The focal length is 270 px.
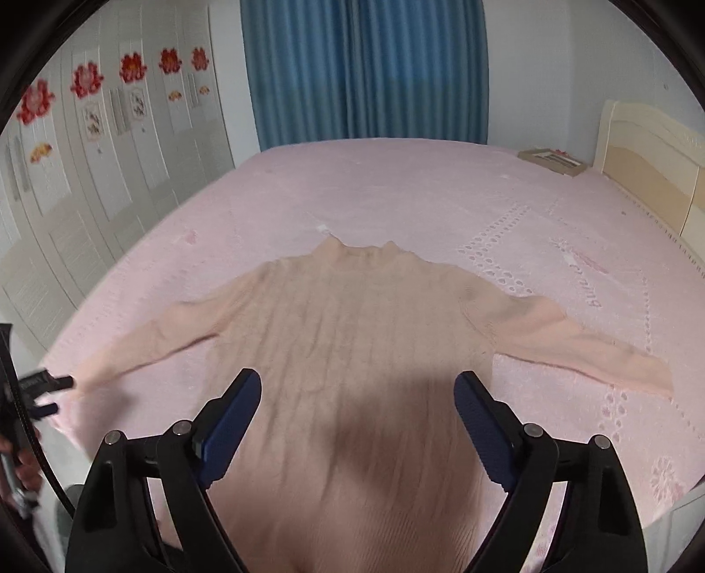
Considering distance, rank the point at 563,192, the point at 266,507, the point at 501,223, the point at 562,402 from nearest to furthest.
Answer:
the point at 266,507
the point at 562,402
the point at 501,223
the point at 563,192

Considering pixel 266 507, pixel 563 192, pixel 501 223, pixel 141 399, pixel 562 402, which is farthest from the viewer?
pixel 563 192

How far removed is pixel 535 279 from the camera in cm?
42.7

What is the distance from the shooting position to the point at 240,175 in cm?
109.5

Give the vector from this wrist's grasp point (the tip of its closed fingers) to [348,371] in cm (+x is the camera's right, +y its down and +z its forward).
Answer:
(-1.1, 4.8, 18.6)

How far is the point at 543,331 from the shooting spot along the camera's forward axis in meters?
0.33

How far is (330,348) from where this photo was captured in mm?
344

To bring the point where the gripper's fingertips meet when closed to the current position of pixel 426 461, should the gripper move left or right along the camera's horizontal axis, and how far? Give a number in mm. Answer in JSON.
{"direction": "right", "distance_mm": 67}

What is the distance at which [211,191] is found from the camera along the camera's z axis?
0.98 meters

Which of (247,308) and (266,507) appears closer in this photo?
(266,507)

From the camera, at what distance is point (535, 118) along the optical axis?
150.4cm

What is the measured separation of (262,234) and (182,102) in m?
2.05

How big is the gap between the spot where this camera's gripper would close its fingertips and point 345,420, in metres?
0.17

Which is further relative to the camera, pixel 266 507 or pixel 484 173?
pixel 484 173

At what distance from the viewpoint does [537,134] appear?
1590 mm

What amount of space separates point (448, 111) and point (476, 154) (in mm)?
965

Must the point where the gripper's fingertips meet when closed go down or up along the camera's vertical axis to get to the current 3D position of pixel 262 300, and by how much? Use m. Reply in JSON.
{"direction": "up", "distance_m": 0.035}

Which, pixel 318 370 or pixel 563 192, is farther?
pixel 563 192

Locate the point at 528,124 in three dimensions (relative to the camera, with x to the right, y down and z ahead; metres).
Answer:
(1.407, -1.447, 1.562)

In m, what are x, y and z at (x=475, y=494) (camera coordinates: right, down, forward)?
(0.115, 0.189, 0.198)

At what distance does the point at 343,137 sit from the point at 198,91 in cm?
142.8

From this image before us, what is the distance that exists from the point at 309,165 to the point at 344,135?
1233 mm

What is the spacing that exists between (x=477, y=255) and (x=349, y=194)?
0.42 meters

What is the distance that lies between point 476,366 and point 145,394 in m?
0.47

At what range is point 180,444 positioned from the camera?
0.06 metres

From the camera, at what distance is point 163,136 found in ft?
4.49

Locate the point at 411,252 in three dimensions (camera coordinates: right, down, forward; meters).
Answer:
(0.096, -0.084, 0.472)
